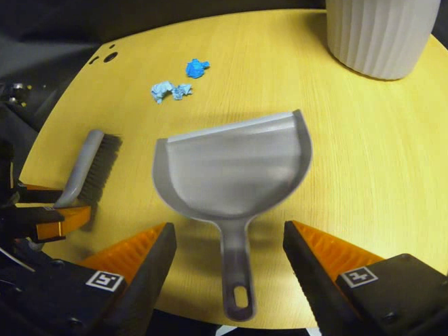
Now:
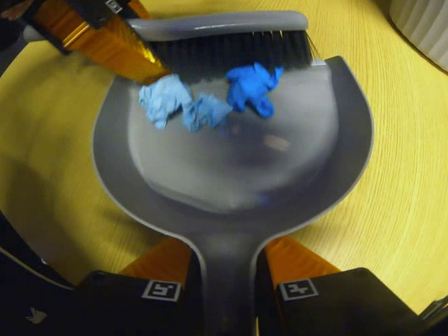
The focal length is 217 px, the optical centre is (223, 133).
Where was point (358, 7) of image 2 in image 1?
[302, 48]
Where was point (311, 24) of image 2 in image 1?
[269, 81]
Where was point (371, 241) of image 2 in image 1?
[349, 222]
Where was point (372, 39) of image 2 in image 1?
[317, 77]
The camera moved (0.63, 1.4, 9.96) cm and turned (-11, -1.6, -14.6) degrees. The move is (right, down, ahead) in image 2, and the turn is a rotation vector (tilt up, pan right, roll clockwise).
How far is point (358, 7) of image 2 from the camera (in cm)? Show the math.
Same point in image 1: (302, 48)
Lens distortion: too large to triangulate
Estimated depth ~ 24.0 cm
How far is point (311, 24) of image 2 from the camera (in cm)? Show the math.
Same point in image 1: (269, 81)
Lens distortion: too large to triangulate
Estimated depth ~ 22.5 cm
